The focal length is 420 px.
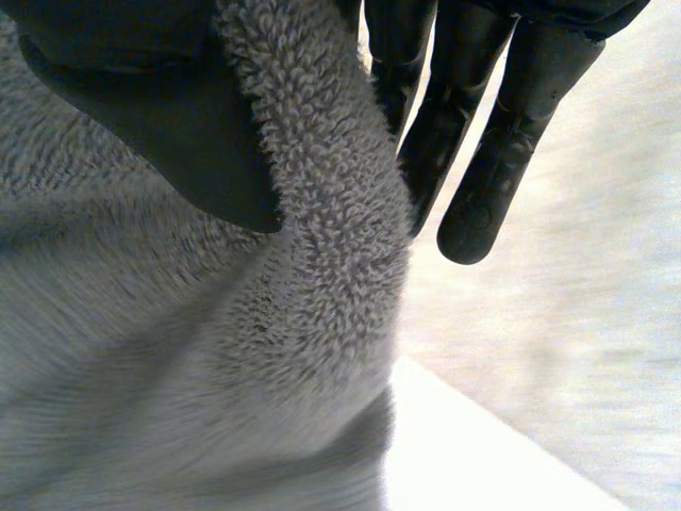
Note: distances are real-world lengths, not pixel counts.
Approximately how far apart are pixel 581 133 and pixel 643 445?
35.9cm

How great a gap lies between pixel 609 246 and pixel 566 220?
2.15 inches

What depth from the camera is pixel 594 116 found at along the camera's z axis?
1.658 feet

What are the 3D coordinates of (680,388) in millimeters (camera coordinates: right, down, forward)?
(356, 141, 431)

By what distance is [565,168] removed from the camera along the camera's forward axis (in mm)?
517

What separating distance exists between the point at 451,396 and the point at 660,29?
507 millimetres

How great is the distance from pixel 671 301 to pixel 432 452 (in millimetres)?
302

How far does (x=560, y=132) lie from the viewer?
1.723 feet

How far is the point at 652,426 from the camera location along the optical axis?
17.31 inches

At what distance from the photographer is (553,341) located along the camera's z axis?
502 millimetres

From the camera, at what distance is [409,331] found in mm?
610

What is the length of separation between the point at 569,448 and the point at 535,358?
0.10m

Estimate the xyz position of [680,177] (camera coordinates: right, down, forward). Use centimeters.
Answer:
(37.3, -8.1, 45.1)

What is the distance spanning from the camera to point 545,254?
51.9 centimetres

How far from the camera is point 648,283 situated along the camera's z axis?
45.6 cm

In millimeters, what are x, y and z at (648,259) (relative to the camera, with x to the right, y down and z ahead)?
(344, 8, 459)

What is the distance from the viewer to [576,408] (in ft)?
1.58

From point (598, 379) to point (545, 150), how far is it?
11.13 inches
